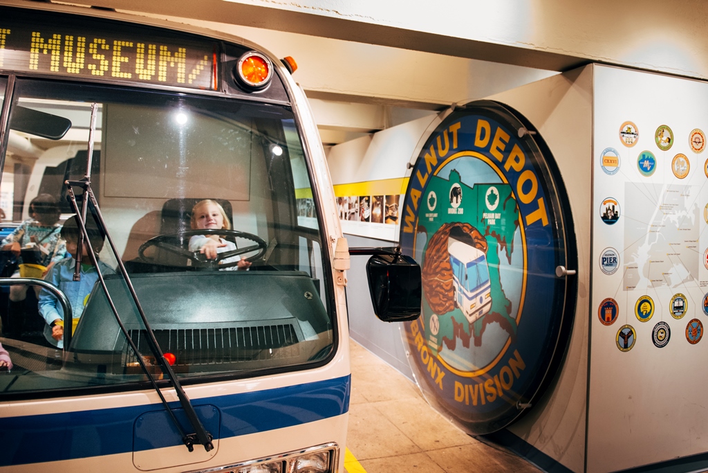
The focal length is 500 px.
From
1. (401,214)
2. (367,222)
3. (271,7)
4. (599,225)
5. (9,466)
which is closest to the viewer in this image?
(9,466)

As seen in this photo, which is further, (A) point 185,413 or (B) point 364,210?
(B) point 364,210

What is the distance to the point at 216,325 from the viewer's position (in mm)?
1546

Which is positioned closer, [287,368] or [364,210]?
[287,368]

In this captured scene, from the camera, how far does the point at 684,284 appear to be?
122 inches

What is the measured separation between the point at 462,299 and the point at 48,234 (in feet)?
9.72

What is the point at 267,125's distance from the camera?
5.95 ft

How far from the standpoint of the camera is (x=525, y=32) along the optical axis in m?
2.70

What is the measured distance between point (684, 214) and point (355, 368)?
3.38m

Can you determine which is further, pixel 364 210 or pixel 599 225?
pixel 364 210

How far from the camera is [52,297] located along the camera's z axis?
1.45 m

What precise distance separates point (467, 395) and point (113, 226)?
9.48 ft

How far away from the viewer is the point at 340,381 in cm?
159

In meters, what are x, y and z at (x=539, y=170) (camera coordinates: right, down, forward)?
(1.14, -0.41, 3.07)

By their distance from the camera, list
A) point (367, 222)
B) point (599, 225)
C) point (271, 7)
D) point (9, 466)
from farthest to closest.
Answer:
1. point (367, 222)
2. point (599, 225)
3. point (271, 7)
4. point (9, 466)

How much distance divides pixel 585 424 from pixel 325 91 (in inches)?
121

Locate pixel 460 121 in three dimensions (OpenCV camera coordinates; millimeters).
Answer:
(808, -873, 3811)

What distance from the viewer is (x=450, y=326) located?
3979 millimetres

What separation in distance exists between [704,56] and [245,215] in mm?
3119

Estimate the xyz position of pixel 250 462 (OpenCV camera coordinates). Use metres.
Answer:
(-0.30, 0.65, 1.44)

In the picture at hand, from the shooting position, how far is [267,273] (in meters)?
1.76

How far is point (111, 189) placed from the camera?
165cm

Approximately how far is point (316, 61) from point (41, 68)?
9.31 feet
